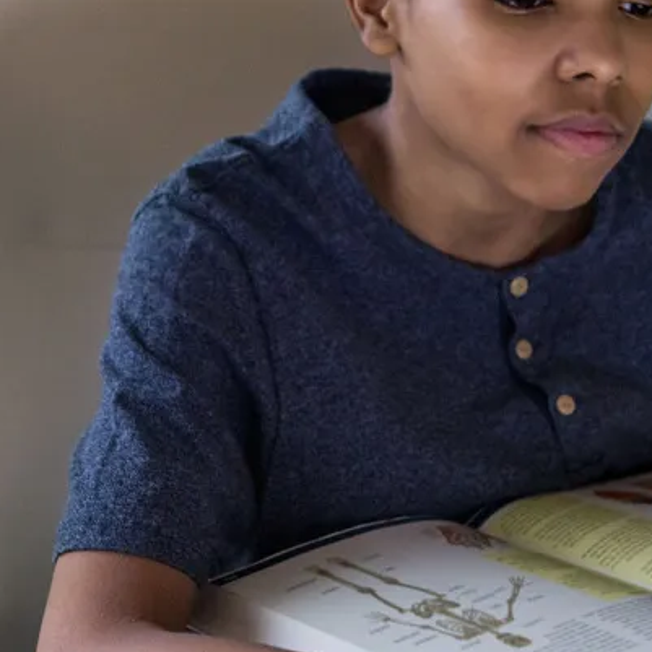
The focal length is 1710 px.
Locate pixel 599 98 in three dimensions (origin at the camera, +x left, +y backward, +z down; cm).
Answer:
(-15, -94, -13)

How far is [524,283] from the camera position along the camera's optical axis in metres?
1.04

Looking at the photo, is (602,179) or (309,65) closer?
(602,179)

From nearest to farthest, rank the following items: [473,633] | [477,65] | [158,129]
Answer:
[473,633] → [477,65] → [158,129]

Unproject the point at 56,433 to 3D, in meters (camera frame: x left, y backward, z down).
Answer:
(0.18, -1.16, 0.07)

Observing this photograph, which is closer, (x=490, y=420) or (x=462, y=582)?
(x=462, y=582)

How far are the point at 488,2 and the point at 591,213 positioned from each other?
24cm

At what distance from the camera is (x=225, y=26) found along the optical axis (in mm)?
1237

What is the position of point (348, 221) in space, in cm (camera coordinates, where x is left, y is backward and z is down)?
(-1, -102, -6)

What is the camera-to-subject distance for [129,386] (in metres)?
0.91

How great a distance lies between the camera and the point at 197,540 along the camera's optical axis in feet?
2.88

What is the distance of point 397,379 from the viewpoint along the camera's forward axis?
1013mm

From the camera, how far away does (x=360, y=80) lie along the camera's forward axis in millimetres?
1161

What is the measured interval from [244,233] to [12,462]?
0.26 m

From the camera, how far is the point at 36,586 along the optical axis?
1138 mm

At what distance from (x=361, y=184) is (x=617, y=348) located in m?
0.21

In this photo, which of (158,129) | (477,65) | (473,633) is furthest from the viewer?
(158,129)

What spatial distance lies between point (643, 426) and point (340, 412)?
0.22 metres

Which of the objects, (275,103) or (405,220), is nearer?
(405,220)

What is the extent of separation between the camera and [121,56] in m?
1.19

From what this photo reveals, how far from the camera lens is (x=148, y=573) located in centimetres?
85

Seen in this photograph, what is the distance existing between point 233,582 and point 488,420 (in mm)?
236

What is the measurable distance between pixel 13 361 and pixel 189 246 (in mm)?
234
